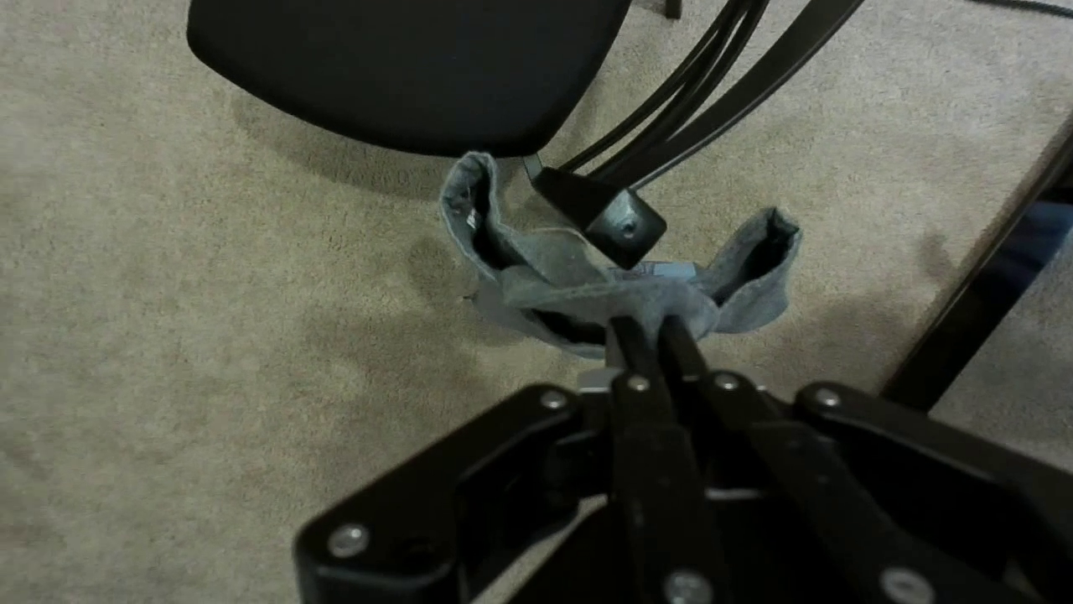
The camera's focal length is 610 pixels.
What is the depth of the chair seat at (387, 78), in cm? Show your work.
Real span ≈ 40.1 cm
Edge pixels: (225, 78), (593, 78)
Apparent span = 593 - 225 = 368 px
Distance from the camera = focal length × real span / apparent span = 610 × 40.1 / 368 = 66.5 cm
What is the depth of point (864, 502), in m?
0.085
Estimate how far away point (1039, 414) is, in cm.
108.2
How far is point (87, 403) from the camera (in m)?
1.234
